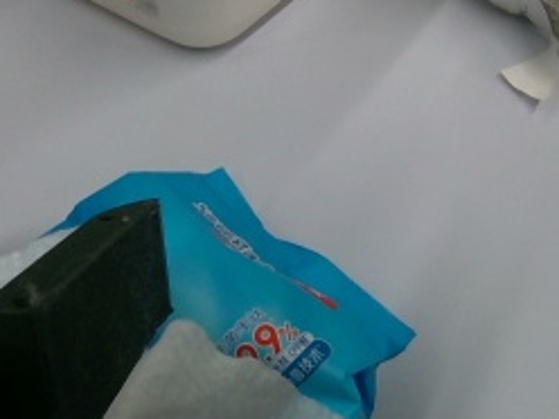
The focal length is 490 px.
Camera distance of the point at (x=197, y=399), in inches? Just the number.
4.9
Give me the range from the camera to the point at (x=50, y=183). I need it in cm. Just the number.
26.0
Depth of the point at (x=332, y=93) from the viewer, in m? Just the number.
0.278
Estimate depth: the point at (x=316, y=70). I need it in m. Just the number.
0.288
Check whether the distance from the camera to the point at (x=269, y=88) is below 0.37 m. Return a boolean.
true
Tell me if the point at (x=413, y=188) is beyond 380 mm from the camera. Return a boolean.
false
